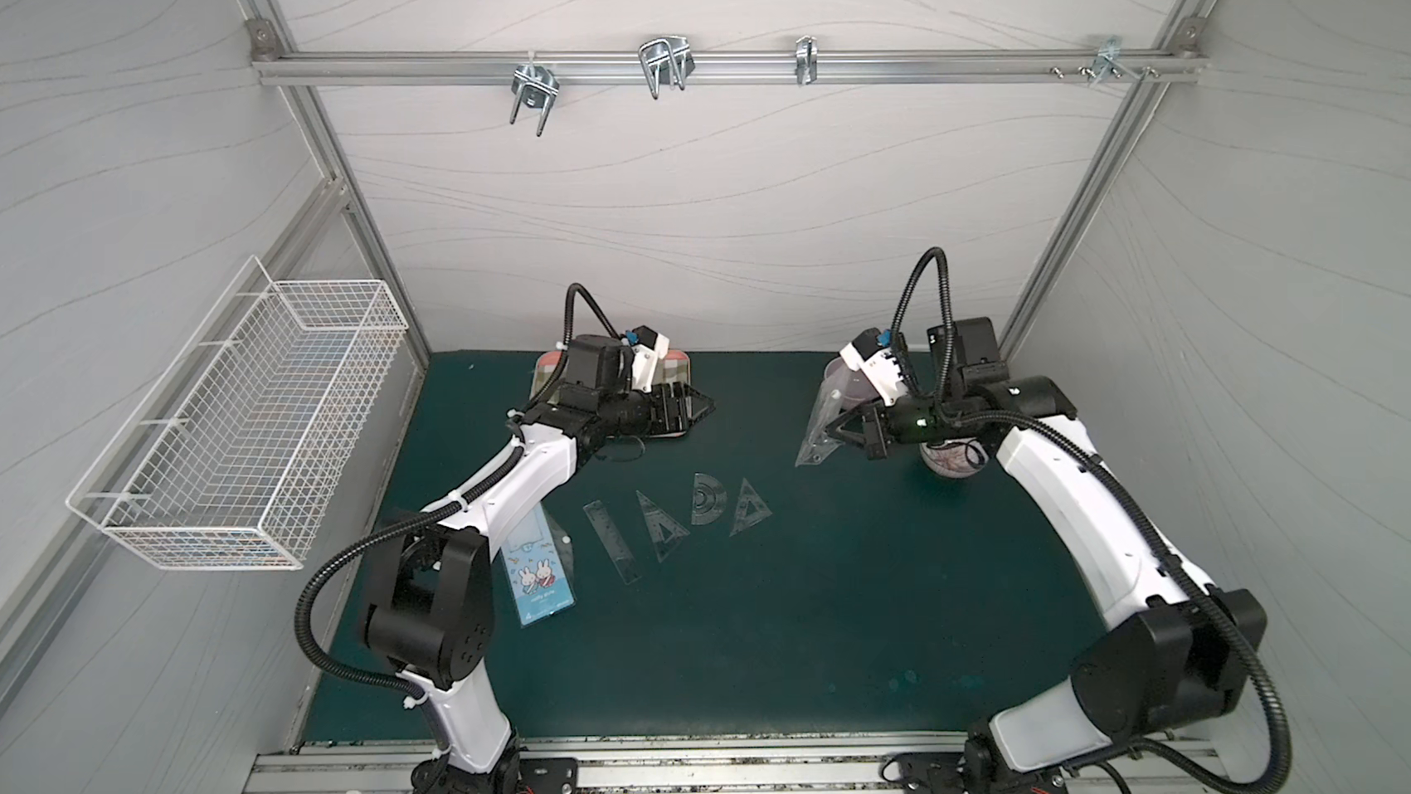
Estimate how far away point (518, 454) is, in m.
0.584
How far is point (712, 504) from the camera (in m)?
1.020
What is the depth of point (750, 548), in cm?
98.2
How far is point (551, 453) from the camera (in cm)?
61.6
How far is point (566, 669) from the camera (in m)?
0.870
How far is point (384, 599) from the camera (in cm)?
48.6
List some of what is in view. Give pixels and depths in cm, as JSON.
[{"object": "clear triangle set square", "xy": [749, 518], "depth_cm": 100.7}, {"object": "clear straight ruler", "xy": [598, 516], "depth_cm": 100.8}, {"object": "clear protractor", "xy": [707, 498], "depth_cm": 102.9}]
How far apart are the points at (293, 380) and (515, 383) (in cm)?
44.5
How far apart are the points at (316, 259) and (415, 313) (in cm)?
25.7
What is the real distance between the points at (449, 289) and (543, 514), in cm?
46.3
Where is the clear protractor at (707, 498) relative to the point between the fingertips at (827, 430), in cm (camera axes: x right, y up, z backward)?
-15.0, -12.2, -23.6
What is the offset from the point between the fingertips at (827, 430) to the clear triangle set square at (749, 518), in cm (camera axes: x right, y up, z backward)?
-8.2, -15.2, -21.4
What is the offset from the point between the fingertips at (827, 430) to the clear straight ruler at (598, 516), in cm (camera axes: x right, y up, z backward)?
-33.3, -14.9, -21.5
